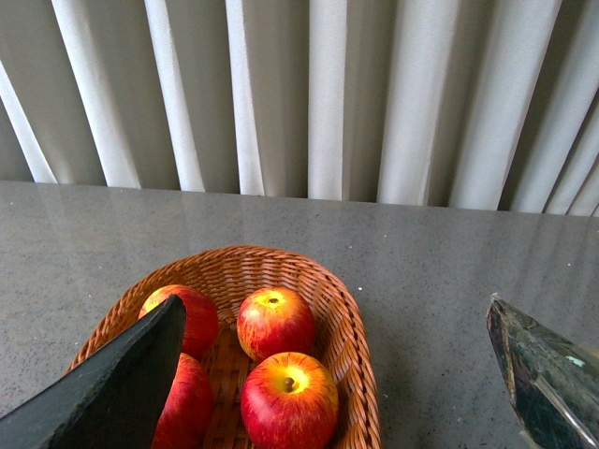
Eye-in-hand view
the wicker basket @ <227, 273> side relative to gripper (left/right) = left
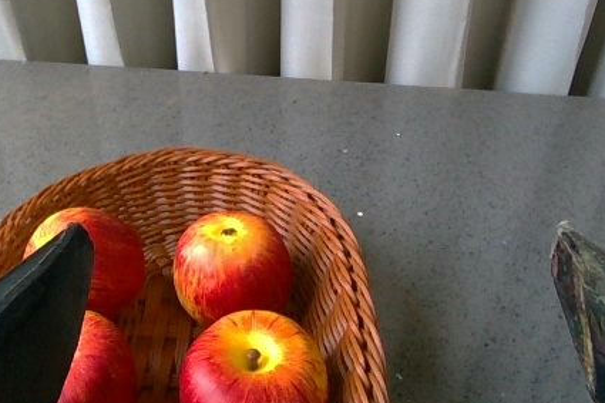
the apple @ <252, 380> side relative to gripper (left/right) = left
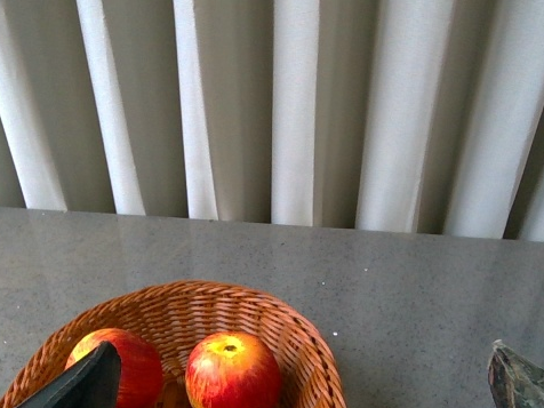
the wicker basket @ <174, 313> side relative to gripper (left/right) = left
